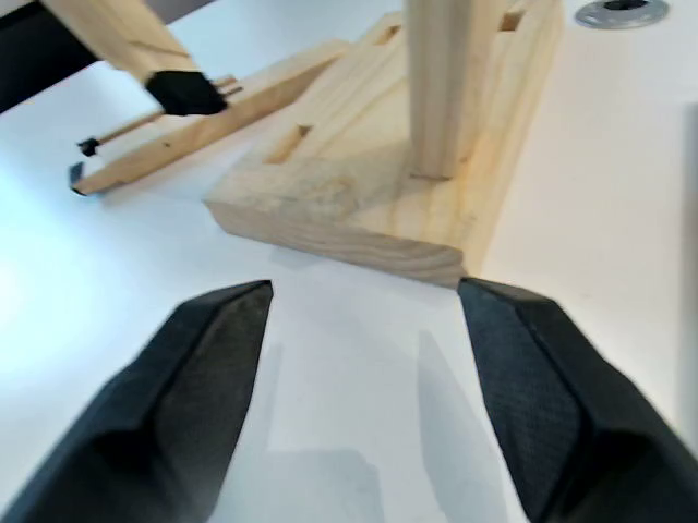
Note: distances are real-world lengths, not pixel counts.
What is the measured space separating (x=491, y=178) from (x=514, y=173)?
0.123 ft

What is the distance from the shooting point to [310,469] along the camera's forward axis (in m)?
0.108

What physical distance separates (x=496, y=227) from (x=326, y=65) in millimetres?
202

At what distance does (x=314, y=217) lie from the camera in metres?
0.142

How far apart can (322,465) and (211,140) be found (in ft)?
0.825

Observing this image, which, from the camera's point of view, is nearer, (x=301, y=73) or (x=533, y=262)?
(x=533, y=262)

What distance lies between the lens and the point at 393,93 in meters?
0.188

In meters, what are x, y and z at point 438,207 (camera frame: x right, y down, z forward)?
(0.033, -0.027, 0.126)

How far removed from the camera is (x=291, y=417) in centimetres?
11.9

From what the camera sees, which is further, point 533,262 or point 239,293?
point 533,262

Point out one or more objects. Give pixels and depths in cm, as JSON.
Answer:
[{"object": "seat board", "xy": [350, 207], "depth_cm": 13.9}]

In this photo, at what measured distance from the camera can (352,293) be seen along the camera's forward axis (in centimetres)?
14.3

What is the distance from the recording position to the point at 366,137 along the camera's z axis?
0.167 meters

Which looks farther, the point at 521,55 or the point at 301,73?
the point at 301,73

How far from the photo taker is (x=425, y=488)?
98 mm

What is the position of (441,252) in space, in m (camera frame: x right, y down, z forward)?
(0.032, -0.009, 0.119)

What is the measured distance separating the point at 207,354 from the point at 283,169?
0.129 m

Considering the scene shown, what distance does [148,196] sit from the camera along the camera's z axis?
237 millimetres
